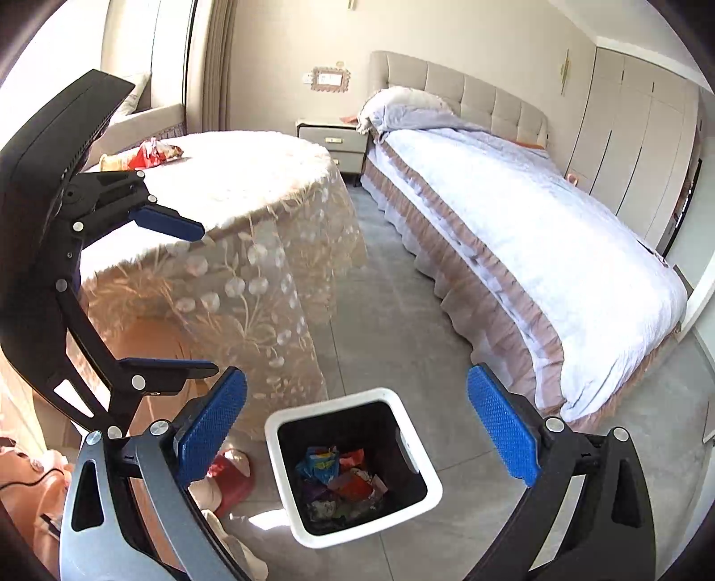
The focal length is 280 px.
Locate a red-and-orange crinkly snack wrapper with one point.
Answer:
(154, 154)

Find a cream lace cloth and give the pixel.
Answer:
[250,179]

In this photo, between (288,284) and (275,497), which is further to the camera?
(275,497)

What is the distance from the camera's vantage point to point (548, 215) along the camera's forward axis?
22.90 inches

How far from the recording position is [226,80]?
1.302 metres

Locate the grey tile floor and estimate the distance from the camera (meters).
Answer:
[389,313], 0.945 meters

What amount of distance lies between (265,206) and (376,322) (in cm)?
67.8

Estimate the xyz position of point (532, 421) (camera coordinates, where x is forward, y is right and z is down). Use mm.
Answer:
(66, 55, 40)

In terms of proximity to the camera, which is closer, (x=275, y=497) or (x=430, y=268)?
(x=275, y=497)

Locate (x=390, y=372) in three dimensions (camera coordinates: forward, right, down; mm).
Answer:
(763, 98, 226)

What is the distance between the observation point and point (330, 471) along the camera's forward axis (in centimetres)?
46.3

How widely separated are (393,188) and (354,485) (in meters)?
1.289

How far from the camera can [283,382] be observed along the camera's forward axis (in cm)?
39.9

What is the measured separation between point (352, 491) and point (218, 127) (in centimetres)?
203.5

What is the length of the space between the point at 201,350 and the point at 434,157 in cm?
106.8

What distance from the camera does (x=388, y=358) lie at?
2.622 ft

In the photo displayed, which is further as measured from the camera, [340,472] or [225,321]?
[340,472]

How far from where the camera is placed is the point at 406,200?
3.940ft

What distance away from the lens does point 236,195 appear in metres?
0.291

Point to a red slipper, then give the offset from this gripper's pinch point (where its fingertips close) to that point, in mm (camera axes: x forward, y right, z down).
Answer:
[228, 478], offset (310, -273, 356)

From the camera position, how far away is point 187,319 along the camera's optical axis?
25.4 centimetres
